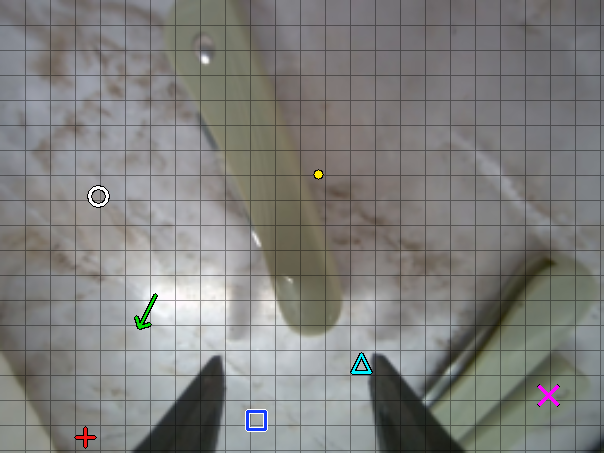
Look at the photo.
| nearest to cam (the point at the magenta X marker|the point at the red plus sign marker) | the point at the magenta X marker |
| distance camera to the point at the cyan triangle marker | 11.0 cm |
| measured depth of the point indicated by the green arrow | 10.2 cm |
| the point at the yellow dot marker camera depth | 8.1 cm |
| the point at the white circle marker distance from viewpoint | 8.4 cm |
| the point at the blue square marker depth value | 12.3 cm |
